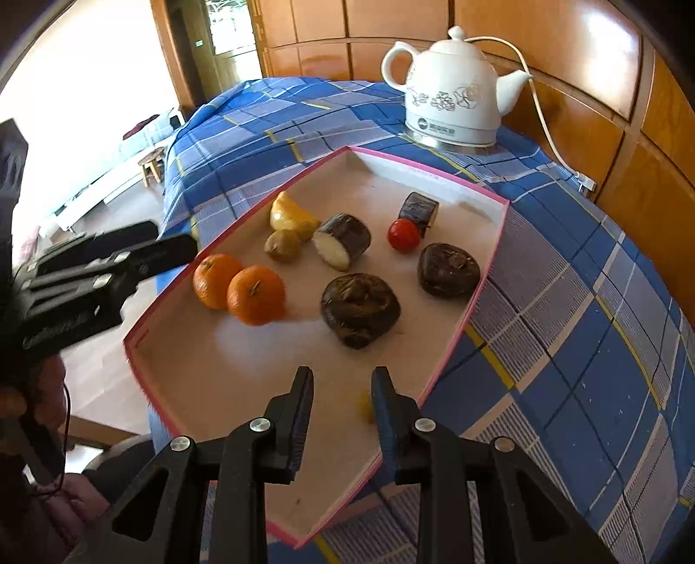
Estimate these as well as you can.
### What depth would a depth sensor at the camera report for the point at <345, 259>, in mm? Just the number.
184

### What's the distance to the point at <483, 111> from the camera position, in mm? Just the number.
248

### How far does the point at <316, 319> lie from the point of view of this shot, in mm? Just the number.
184

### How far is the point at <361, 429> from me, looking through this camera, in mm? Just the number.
142

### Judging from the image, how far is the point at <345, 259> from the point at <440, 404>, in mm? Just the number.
115

